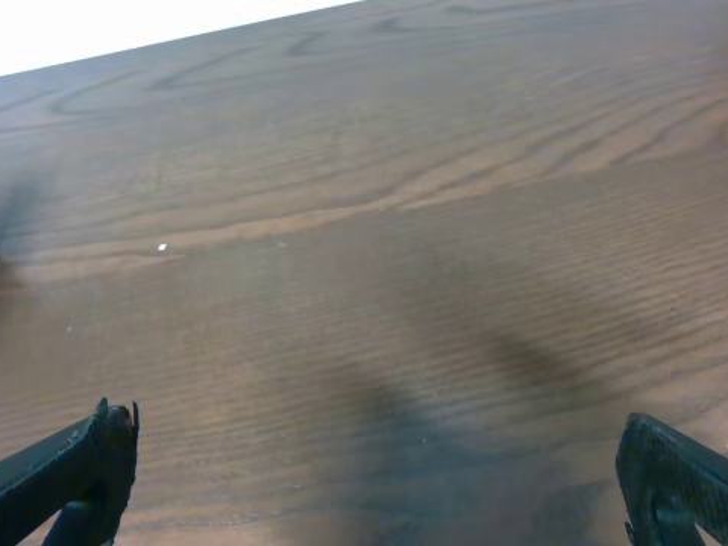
- distance camera to the spot at <636, 247>: 10.7 inches.
- the spot at <498, 158> z distance from camera: 13.2 inches.
- nearest pick (the spot at <32, 134>, the spot at <164, 263>): The spot at <164, 263>.
- far object the spot at <683, 150> vs the spot at <384, 319>: The spot at <683, 150>.
